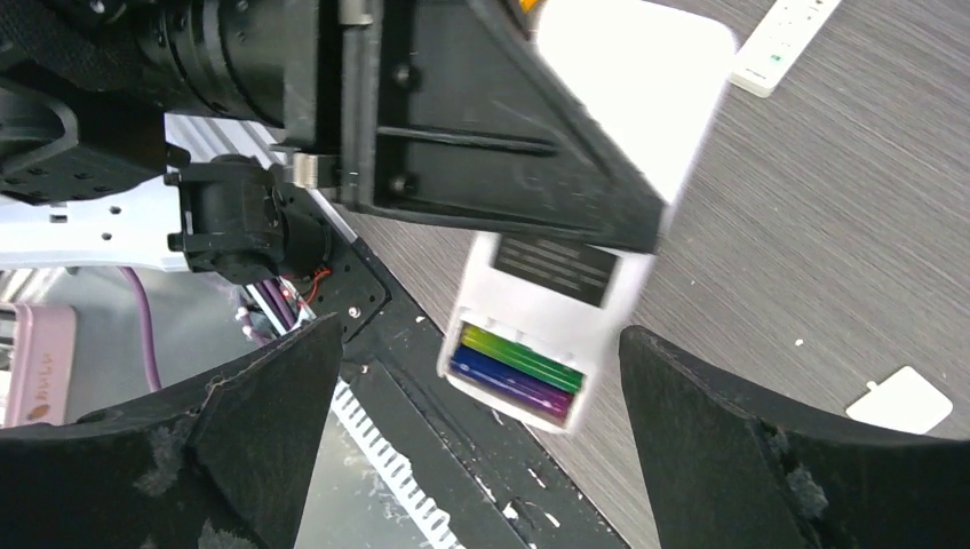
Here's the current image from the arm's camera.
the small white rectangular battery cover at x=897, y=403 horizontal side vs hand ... Right.
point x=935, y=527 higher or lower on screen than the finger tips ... Lower.
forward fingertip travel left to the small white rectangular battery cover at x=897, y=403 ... 2 inches.
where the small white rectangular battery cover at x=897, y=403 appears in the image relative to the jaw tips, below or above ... Below.
